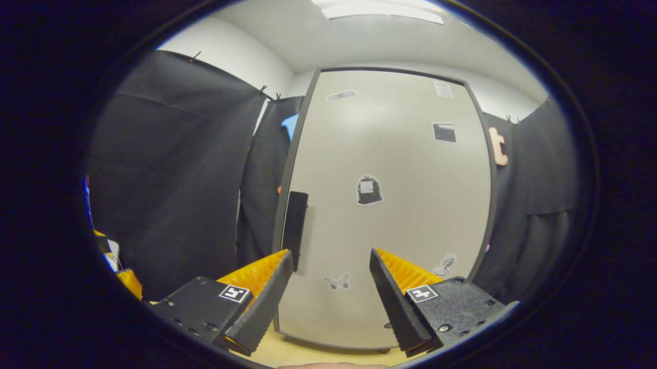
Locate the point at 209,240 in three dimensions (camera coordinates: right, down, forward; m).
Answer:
(-0.678, 0.330, 0.712)

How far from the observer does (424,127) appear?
0.216 metres

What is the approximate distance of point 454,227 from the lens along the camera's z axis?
0.595 feet

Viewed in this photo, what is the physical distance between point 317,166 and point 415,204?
150 mm

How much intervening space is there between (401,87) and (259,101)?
125.6 centimetres

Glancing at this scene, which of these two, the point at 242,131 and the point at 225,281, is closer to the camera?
the point at 225,281

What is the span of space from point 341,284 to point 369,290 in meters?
0.042

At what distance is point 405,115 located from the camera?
0.742ft

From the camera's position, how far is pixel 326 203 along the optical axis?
0.226 meters

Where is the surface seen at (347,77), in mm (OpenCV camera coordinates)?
(36, -256, 267)

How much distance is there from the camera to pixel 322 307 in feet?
0.638

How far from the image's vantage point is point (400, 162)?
0.707 feet

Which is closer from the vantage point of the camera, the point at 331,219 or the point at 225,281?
the point at 225,281

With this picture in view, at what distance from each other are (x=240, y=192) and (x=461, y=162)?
1.147 metres

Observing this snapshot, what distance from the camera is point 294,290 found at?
208 mm

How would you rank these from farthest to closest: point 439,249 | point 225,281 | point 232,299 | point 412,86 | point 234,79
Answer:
1. point 234,79
2. point 412,86
3. point 439,249
4. point 225,281
5. point 232,299

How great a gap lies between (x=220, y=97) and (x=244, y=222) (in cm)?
105.5

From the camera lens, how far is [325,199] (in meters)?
0.227

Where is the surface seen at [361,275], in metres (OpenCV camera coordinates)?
(0.043, 0.135, 0.196)

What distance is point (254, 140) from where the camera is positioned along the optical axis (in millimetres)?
1095

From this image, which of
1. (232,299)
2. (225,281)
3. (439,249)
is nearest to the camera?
(232,299)

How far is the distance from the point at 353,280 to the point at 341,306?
0.058 m

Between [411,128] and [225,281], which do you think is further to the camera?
[411,128]
